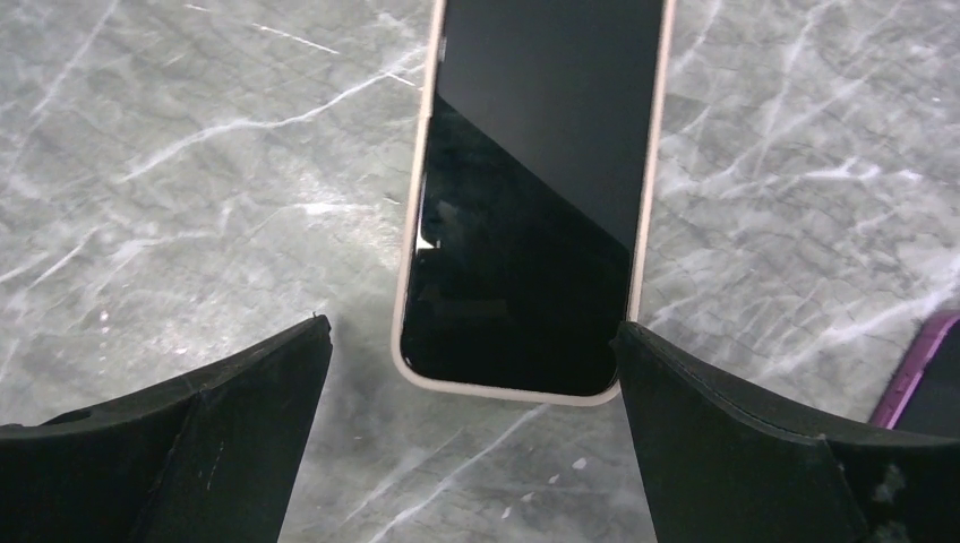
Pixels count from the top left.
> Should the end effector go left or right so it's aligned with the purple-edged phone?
To grasp the purple-edged phone, the jaws have to slide right.
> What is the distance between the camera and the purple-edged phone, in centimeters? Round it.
The purple-edged phone appears at a camera distance of 16 cm.
